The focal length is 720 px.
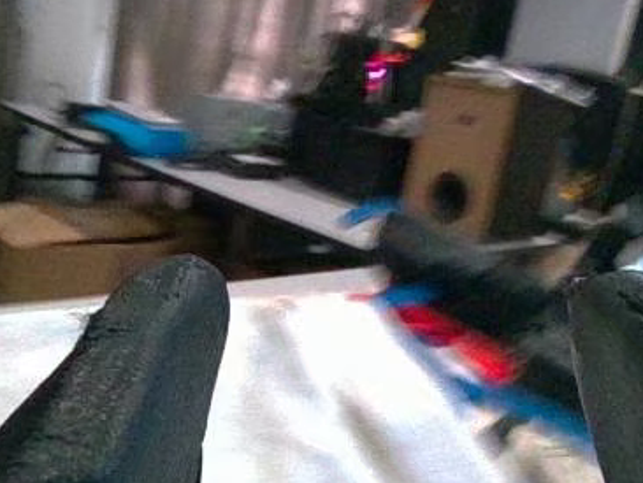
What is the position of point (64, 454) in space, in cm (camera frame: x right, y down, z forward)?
(-2.1, 1.8, 6.0)

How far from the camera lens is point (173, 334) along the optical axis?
76 millimetres

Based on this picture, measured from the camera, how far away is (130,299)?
83 mm

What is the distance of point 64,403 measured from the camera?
0.065 meters

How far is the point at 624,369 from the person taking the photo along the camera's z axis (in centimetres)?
8.2

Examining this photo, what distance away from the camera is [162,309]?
7.9 cm

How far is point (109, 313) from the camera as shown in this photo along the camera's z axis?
0.263ft

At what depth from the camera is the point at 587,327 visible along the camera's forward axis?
0.092 meters

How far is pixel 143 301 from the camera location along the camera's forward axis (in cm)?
8.2

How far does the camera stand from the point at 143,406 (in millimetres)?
65
